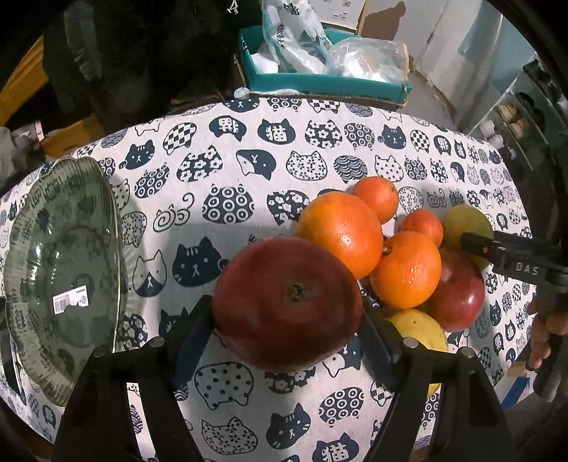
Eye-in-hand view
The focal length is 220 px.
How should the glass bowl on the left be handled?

Grip it gently but securely by its rim, since glass can break if it is dropped or squeezed too hard.

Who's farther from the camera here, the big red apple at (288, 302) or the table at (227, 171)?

table

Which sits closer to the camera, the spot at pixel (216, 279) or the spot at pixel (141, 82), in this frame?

spot at pixel (216, 279)

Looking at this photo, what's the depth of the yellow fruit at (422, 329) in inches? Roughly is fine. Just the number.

5

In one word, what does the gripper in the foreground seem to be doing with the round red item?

Grasping

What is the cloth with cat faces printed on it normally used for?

It is normally used to cover and protect a table.

